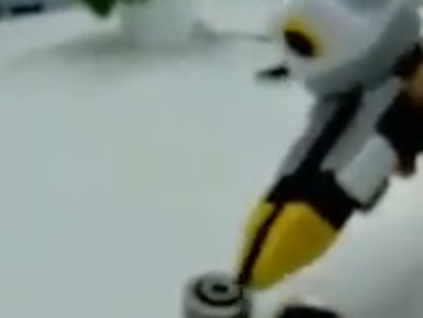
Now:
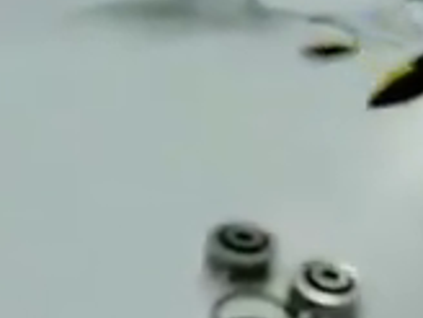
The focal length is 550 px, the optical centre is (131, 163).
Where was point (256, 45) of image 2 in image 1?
[208, 74]
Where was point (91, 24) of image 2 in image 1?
[42, 69]
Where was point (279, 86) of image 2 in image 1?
[236, 115]
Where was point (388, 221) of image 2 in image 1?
[362, 247]
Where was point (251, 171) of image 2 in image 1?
[218, 213]
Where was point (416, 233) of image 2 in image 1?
[392, 257]
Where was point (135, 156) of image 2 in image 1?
[99, 210]
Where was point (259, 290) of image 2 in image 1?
out of view
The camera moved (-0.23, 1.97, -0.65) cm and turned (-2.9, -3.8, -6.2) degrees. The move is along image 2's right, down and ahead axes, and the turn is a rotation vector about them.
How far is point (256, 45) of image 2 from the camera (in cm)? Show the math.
Same point in image 1: (208, 74)
Lens distortion: too large to triangulate
Depth ~ 81.2 cm
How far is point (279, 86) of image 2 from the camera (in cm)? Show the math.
Same point in image 1: (236, 115)
Lens distortion: too large to triangulate
Depth ~ 63.6 cm
